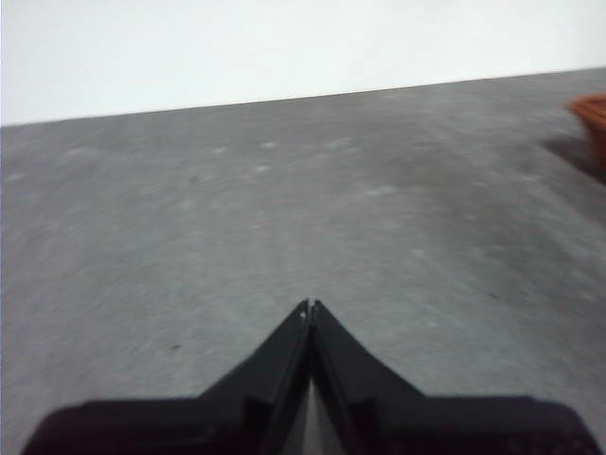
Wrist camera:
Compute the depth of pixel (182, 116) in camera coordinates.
About 0.659 metres from the camera.
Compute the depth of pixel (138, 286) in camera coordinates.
About 0.323 metres from the camera.
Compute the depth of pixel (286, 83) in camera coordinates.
About 0.701 metres from the camera.
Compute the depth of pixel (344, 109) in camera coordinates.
About 0.657 metres from the camera.
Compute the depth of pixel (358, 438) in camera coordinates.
About 0.068 metres from the camera.
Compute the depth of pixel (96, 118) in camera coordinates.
About 0.660 metres from the camera.
